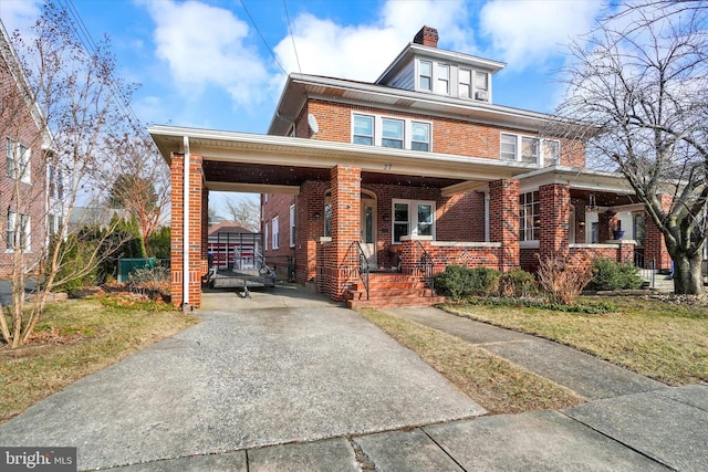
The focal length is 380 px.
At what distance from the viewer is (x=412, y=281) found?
967 cm

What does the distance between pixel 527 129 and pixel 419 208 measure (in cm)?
555

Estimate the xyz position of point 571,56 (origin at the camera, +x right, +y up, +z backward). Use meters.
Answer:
(5.64, 4.65, -9.95)

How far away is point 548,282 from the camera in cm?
925

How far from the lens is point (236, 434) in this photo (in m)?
2.99

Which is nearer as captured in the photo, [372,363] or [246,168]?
[372,363]

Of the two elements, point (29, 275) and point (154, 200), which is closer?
point (29, 275)

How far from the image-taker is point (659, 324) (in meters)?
7.20

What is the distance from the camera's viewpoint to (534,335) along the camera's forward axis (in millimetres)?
6277

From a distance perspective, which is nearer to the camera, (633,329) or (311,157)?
(633,329)

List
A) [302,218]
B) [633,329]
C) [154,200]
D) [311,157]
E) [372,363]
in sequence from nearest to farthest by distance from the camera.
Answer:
[372,363] → [633,329] → [311,157] → [302,218] → [154,200]

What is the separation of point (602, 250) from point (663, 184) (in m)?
2.62

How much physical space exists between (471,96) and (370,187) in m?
6.53

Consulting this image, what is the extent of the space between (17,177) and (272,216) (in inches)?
562

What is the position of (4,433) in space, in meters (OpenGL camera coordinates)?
(-2.68, -1.52, -2.94)

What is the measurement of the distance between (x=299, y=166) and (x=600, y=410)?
762cm

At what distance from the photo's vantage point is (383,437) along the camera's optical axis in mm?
2988

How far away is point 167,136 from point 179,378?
5.27 meters

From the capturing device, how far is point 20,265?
5.31m

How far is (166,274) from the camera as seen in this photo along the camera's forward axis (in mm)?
11102

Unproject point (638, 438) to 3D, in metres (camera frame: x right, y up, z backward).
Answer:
(2.24, -1.59, -3.02)

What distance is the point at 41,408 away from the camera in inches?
133

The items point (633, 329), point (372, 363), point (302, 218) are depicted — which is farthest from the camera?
point (302, 218)
